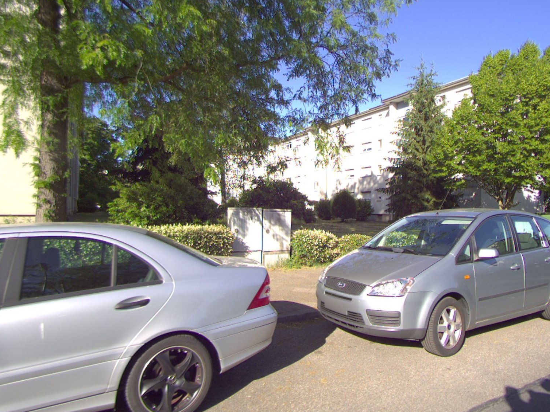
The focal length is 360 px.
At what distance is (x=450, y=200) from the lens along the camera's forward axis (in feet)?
85.1

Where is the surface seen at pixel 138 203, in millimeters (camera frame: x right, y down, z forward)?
(-6013, -96, 16135)

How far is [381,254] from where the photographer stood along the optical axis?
4.42 metres

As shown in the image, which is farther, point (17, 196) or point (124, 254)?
point (17, 196)

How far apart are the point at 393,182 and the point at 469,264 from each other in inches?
1033

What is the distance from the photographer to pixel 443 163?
2040 centimetres

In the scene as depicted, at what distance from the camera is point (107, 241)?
2685mm

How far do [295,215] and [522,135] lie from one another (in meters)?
16.9

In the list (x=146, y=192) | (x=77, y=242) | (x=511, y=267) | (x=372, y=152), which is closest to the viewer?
(x=77, y=242)

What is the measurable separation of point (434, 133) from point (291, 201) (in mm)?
11566

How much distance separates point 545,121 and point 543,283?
16.1 meters

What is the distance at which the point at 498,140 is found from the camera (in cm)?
2148

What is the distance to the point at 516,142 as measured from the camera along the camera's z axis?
703 inches

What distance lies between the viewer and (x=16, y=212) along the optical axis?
1840 cm

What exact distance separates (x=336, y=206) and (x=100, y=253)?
3191 cm

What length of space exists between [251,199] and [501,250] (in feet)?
89.1

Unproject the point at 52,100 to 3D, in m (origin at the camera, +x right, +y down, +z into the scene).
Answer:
(-4.95, -2.26, 8.21)

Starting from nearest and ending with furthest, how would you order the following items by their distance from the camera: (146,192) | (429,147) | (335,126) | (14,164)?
(335,126) < (146,192) < (14,164) < (429,147)

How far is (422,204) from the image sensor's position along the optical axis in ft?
84.9

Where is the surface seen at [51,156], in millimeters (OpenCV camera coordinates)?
(-5944, -1270, 9824)

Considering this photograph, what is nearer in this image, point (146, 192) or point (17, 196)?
point (146, 192)

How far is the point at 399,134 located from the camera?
95.0ft
